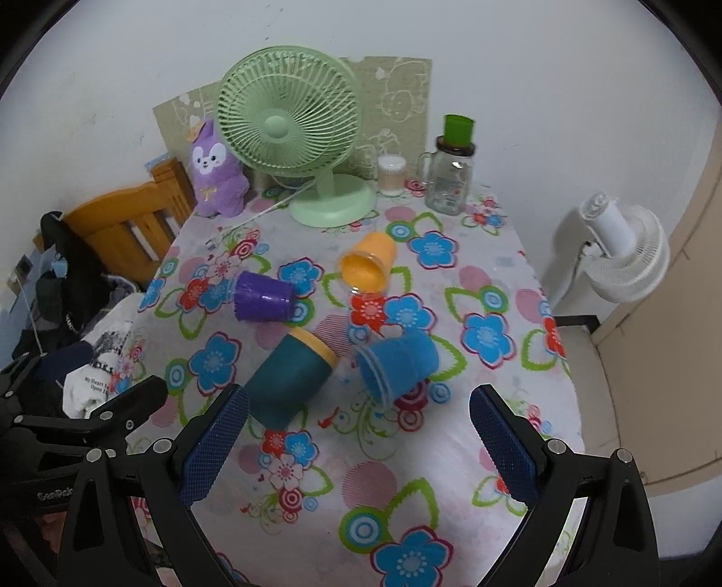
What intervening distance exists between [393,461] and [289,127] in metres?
0.418

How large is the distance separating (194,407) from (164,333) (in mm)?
153

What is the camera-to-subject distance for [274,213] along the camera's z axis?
0.529 m

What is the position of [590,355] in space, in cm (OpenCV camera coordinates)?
(119.3, 23.8, 104.6)

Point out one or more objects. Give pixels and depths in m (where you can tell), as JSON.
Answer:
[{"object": "green desk fan", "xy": [289, 131], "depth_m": 0.301}, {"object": "blue cup", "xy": [395, 364], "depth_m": 0.265}, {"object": "white fan", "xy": [623, 253]}, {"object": "purple cup", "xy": [264, 300], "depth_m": 0.337}, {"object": "orange cup", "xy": [368, 267]}]

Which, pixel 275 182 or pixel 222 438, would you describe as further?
pixel 275 182

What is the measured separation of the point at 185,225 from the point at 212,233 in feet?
0.372

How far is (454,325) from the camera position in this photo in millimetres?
360

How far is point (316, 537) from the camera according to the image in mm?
219

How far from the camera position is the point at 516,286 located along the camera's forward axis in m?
0.393

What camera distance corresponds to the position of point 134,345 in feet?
1.187

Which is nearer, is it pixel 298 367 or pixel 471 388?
pixel 298 367

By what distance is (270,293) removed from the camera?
0.340 metres

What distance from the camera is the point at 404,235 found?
0.466 metres

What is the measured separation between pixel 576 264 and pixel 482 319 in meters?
0.473

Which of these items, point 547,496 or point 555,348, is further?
point 555,348

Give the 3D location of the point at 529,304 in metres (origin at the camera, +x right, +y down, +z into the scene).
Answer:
(0.265, -0.007, 0.373)

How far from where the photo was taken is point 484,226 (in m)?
0.475
